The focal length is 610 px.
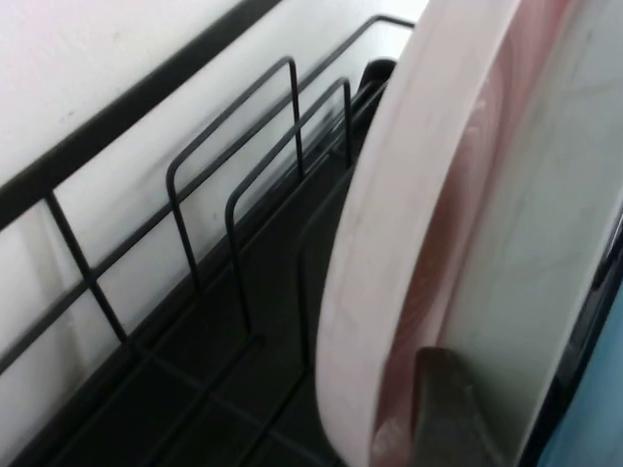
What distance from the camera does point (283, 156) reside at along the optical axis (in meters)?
0.301

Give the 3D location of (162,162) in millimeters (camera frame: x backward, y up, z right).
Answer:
(-232, 27, -56)

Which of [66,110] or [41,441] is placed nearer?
[66,110]

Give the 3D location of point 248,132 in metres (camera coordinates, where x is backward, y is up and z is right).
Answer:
(-0.267, 0.044, -0.027)

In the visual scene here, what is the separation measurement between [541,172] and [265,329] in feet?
0.623

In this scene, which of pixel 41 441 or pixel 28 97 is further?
pixel 41 441

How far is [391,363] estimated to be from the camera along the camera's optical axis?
0.125 meters

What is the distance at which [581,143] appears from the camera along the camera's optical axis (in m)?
0.096

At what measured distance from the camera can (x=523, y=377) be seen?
102 mm

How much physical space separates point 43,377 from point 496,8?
0.667ft

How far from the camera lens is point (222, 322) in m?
0.277

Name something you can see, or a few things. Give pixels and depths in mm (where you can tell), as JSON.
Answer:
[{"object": "pink plate", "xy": [395, 243], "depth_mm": 112}, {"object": "grey-white plate", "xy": [556, 193], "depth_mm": 98}, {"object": "blue plate", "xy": [608, 433]}]

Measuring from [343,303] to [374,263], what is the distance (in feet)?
0.044

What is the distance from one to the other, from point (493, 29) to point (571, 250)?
0.040 meters

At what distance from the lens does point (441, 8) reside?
0.114 meters

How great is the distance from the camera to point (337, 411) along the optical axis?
0.458ft

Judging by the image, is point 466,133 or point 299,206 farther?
point 299,206

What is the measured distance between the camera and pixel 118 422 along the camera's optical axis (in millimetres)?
250
